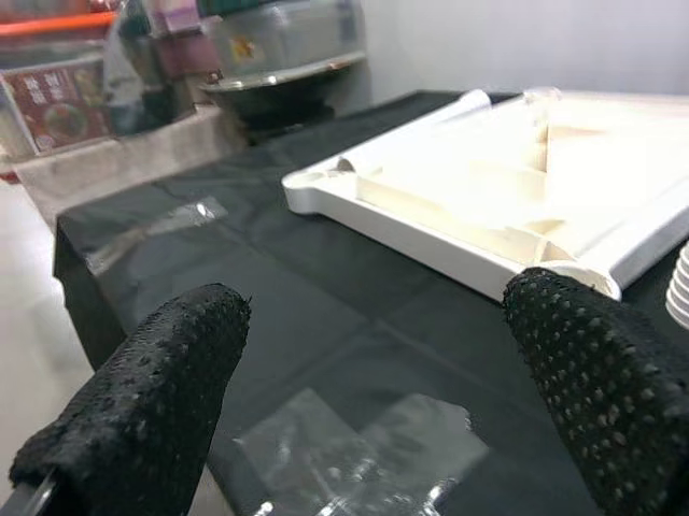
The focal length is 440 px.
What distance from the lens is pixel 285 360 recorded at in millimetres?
297

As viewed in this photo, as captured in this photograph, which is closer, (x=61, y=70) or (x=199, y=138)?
(x=61, y=70)

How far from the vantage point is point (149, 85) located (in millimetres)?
1121

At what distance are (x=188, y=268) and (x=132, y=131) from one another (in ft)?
2.745

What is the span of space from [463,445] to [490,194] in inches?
12.19

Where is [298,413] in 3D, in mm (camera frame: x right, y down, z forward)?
(-28, 94, 259)

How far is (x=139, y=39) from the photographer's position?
3.602ft

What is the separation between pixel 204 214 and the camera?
0.541m

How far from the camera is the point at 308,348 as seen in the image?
30.5cm

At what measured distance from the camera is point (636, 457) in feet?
0.202

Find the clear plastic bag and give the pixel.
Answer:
(366, 453)

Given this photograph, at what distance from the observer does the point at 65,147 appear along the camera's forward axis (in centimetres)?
103.0

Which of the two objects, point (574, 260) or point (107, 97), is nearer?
point (574, 260)

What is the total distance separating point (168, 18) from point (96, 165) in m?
0.461

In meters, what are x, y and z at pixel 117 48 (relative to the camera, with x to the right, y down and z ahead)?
(-0.549, -0.496, 1.046)

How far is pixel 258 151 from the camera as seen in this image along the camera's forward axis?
2.525 ft

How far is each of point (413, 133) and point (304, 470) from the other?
51.2cm

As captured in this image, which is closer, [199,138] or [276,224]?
[276,224]
